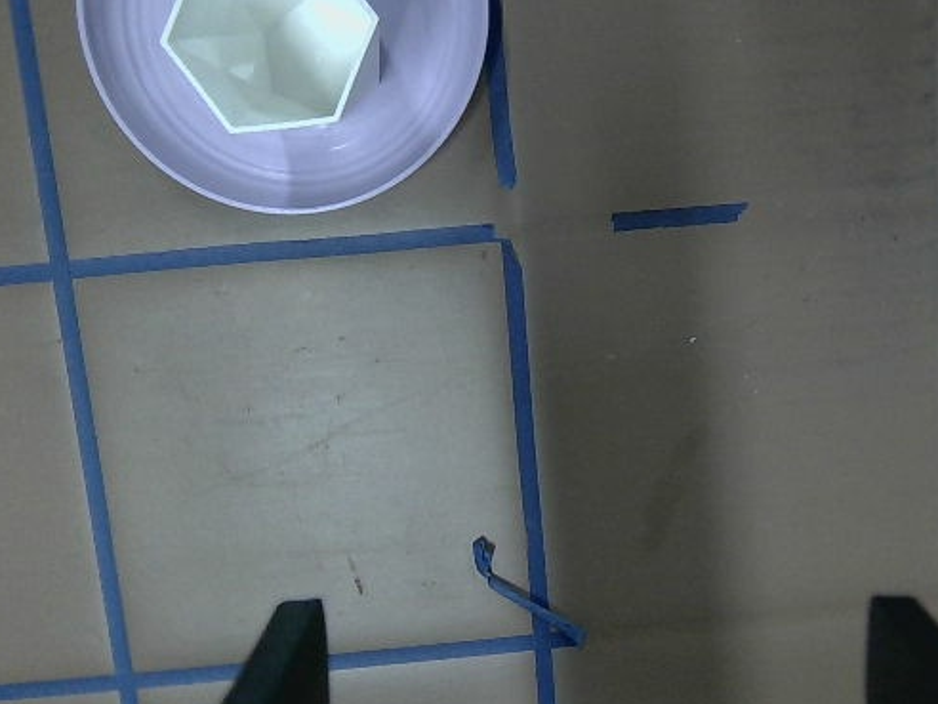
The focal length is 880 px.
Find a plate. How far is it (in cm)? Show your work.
Location: (426, 119)
Endpoints: (79, 20), (487, 20)
Size in pixels = 487 - 79 = 408 px
Real size ≈ 19.9 cm
Distance = focal length · real size / size in pixels = 880 · 19.9 / 408 = 42.9 cm
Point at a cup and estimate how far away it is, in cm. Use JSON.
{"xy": [271, 29], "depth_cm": 44.8}
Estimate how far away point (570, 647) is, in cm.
51.4
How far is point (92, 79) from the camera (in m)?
0.456
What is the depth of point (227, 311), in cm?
47.7
